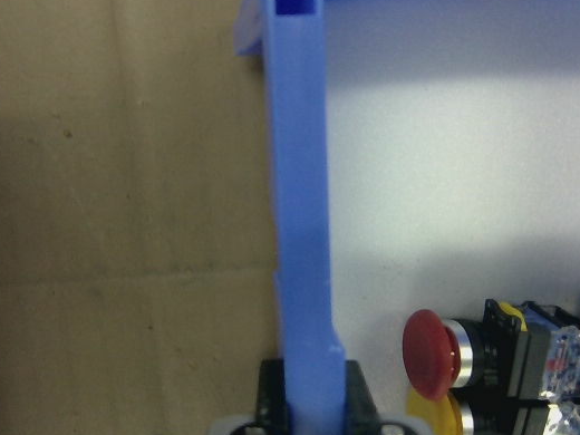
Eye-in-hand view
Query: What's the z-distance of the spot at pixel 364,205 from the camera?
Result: Somewhere near 24.6 centimetres.
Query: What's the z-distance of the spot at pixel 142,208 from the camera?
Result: Somewhere near 25.2 centimetres.
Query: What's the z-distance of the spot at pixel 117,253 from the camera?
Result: Somewhere near 25.7 centimetres.
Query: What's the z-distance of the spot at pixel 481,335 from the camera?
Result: Somewhere near 23.6 centimetres.
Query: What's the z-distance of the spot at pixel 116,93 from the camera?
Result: Somewhere near 23.9 centimetres.
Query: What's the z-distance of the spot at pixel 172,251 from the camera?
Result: Somewhere near 25.9 centimetres.
